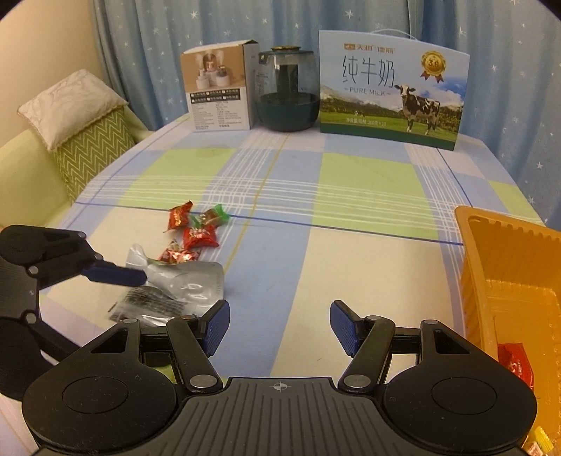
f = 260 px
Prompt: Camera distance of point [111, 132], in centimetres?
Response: It's roughly 92 cm from the lens.

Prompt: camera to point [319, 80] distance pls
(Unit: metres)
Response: I'd estimate 0.40 m.

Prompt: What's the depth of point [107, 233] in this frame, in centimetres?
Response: I'd say 30 cm.

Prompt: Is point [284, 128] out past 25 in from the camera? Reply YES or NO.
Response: NO

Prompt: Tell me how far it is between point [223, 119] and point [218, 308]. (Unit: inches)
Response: approx 19 in

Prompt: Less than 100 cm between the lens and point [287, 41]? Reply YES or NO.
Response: YES

